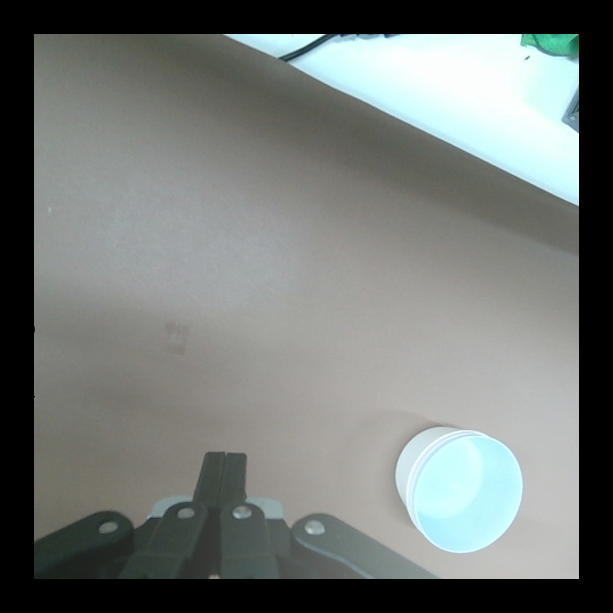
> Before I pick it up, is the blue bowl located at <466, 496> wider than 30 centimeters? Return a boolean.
false
